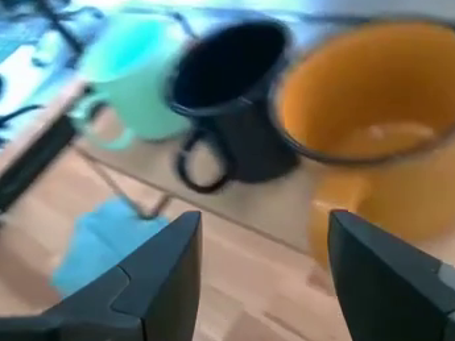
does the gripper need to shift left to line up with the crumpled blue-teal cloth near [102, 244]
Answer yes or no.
yes
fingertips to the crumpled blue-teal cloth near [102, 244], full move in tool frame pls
left by 0.161 m; down by 0.216 m; forward by 0.334 m
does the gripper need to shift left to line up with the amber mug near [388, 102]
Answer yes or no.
no
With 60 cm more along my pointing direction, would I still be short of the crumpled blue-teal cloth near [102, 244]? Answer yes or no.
no
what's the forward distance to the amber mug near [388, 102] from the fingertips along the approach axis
approx. 0.176 m
